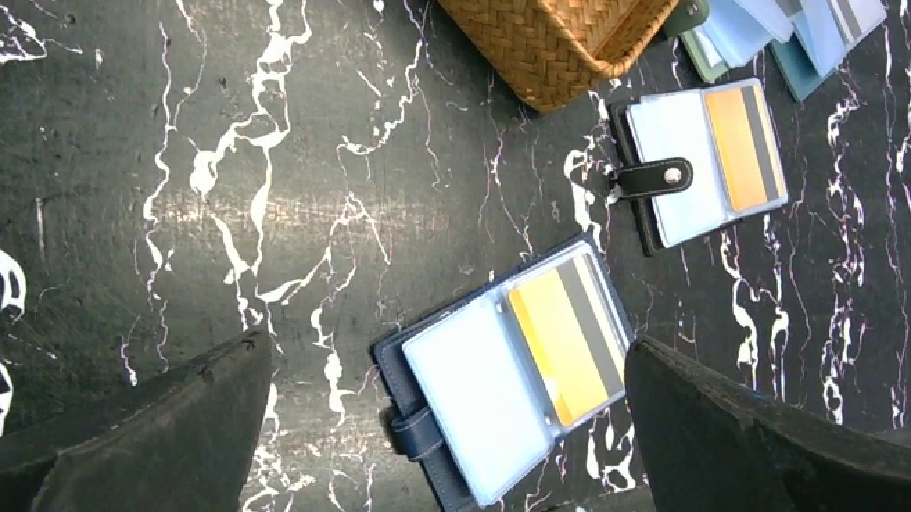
How long is the yellow-orange credit card at (558, 300) from one end to the other? Reply in plain English.
Answer:
It's about 3.4 inches long.
Estimate how far from the lens the yellow-orange credit card at (558, 300) is. Reply in plain English.
Answer:
It's 13.6 inches away.
